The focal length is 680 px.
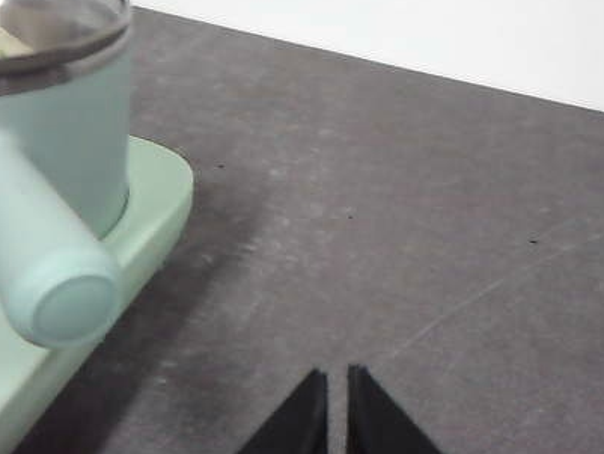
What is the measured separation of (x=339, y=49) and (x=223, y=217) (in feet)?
1.20

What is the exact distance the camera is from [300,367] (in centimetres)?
33.4

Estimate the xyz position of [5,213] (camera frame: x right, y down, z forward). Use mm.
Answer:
(-87, -4, 204)

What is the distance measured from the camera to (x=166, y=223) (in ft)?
1.08

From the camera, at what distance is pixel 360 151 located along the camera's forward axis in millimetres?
542

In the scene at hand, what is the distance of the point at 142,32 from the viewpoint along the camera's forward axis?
69.9cm

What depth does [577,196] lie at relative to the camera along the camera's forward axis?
528 millimetres

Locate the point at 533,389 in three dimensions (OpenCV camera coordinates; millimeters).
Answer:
(119, 83, 343)

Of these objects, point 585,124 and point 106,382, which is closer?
point 106,382

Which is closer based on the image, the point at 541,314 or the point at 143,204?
the point at 143,204

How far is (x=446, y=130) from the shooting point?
60.1 cm

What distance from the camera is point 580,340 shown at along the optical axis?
381 mm

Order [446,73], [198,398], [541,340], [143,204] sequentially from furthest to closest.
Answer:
[446,73] → [541,340] → [143,204] → [198,398]

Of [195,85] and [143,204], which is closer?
[143,204]

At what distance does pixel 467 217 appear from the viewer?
48.0 cm

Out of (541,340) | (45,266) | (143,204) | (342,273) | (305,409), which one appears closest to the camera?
(305,409)

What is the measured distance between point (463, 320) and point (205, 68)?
0.37 metres

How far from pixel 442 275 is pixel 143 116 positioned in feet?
0.89

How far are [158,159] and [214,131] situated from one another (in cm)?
16.6

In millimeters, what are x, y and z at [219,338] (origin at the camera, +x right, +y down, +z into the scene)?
(-42, 56, 344)

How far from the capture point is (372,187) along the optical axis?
0.50 m

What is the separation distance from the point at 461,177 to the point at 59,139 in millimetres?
350

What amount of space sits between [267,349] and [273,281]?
55 millimetres
